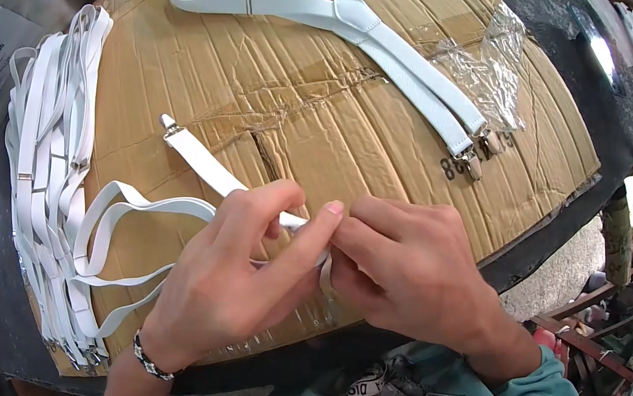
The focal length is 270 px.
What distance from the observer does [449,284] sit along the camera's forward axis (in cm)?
12.7

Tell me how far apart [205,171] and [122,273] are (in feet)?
0.585

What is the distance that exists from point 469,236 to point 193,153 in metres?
0.277

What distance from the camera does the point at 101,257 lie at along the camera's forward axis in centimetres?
24.4

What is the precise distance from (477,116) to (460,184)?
0.237ft

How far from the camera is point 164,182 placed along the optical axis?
10.20 inches

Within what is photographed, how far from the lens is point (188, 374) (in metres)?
0.246

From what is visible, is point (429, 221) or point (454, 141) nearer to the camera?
point (429, 221)

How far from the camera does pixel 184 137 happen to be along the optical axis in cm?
25.2

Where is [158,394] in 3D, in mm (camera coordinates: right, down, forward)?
(-162, 209, 190)

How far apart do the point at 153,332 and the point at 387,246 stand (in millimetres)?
177

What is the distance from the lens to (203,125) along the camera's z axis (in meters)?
0.260

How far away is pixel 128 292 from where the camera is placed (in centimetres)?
25.0

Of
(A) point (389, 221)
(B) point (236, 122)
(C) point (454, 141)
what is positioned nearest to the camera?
(A) point (389, 221)

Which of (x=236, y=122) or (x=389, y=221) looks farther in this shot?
(x=236, y=122)

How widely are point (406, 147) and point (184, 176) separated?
0.734 ft

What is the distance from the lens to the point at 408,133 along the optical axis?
0.238m

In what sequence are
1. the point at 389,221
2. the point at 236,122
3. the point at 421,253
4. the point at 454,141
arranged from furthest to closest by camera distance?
the point at 236,122
the point at 454,141
the point at 389,221
the point at 421,253

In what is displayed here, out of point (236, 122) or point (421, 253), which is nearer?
point (421, 253)

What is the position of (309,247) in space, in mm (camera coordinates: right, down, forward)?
(-4, 25, 137)

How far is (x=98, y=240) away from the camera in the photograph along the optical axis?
0.766ft

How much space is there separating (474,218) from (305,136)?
17.8cm

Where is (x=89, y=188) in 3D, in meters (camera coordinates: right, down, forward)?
(-0.305, -0.017, 0.267)
